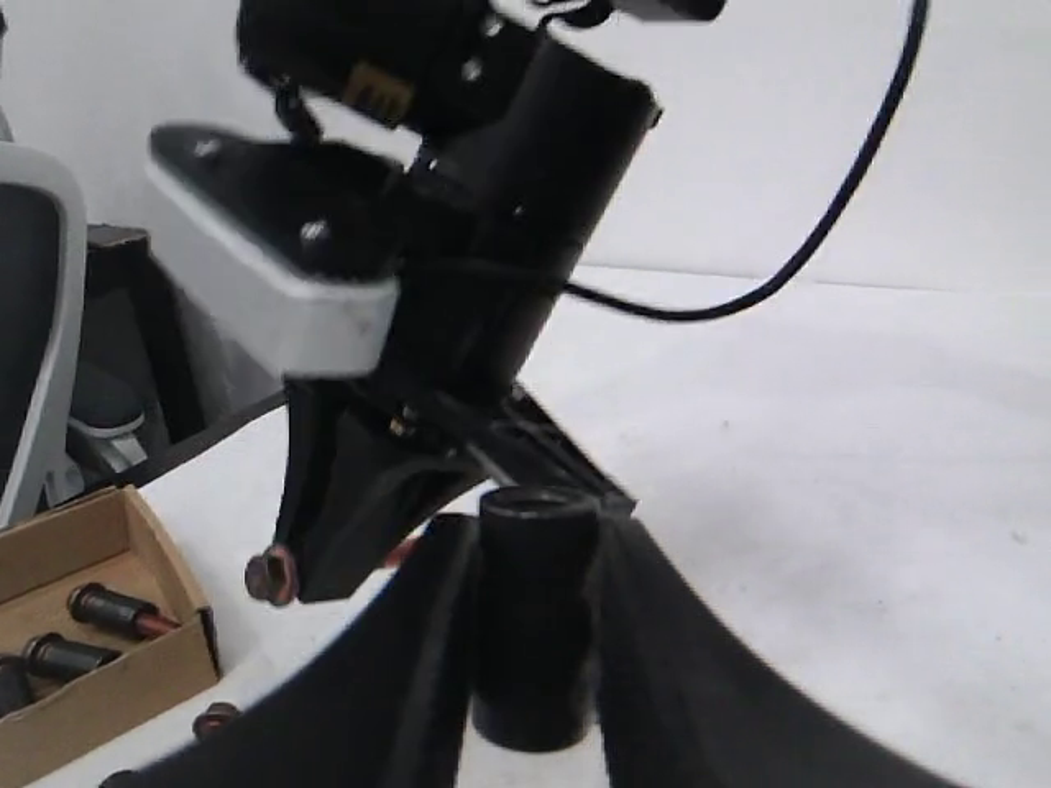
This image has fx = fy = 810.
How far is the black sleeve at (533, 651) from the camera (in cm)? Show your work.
True size ≈ 3.4 cm
Opposite edges: (529, 752), (541, 490)
Size in pixels = √((541 − 529)² + (752 − 490)²) = 262 px
Depth = focal length × true size ÷ size in pixels = 810 × 3.4 ÷ 262 = 10.5 cm
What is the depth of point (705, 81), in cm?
76.6
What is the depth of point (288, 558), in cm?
25.5
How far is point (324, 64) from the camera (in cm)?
20.0
